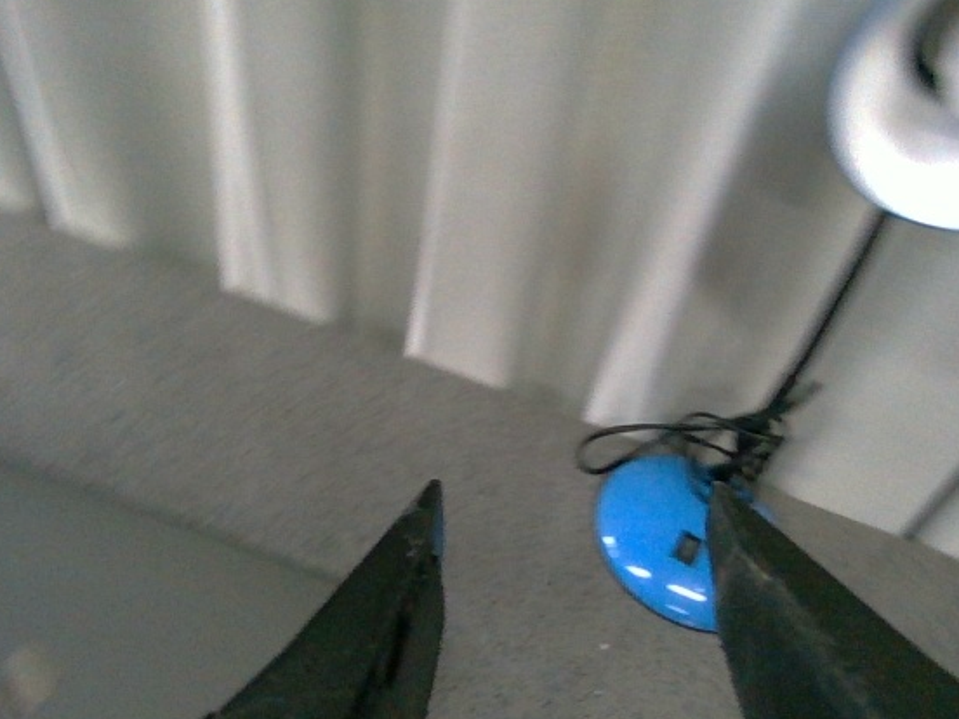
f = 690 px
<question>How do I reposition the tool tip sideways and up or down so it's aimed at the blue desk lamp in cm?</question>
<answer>right by 15.7, up by 2.4</answer>
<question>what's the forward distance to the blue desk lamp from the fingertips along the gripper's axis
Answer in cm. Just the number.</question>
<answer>19.5</answer>
